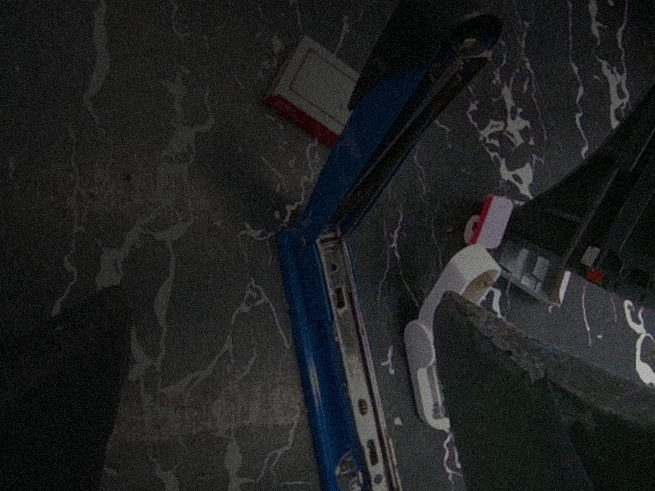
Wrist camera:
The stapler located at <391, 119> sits 21.1 cm from the camera.
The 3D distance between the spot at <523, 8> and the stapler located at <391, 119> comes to 24.3 cm.
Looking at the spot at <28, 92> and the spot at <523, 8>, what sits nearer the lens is the spot at <28, 92>.
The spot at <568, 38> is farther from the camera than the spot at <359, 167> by 17.9 cm.
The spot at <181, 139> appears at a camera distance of 28.7 cm.
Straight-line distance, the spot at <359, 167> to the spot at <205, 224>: 9.5 cm.
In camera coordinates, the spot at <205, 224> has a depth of 29.1 cm.
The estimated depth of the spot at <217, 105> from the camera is 29.7 cm.
